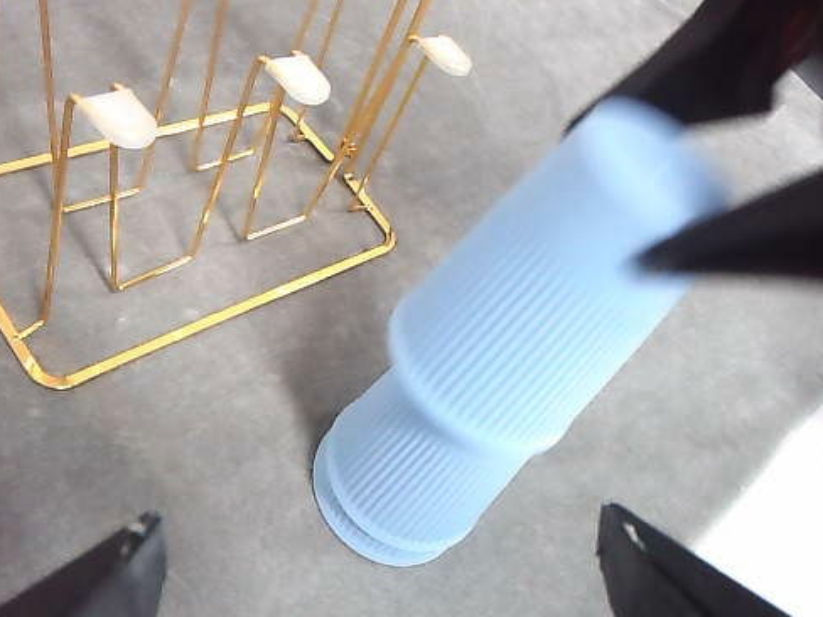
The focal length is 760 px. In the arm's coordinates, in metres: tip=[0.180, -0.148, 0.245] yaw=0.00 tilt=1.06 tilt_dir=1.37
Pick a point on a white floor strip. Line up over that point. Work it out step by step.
White floor strip: pixel (785, 525)
Spot straight below the gripper: below the image
Offset right in the image ≈ 0.346 m
Offset up in the image ≈ 0.156 m
Image right, in the arm's axes = (cos(yaw), sin(yaw)) = (cos(0.00), sin(0.00)) = (1.000, 0.000)
Image up, in the arm's axes = (-sin(yaw), cos(yaw)) = (0.000, 1.000)
Move = offset right × image right + offset up × image up = 0.346 × (1.000, 0.000) + 0.156 × (0.000, 1.000) = (0.346, 0.156) m
New position = tip + move = (0.180, -0.148) + (0.346, 0.156) = (0.526, 0.008) m
Length of the move = √(0.346² + 0.156²) = 0.380 m
Lined up before moving (within 0.02 m)? 0.380 ≥ 0.02, so no
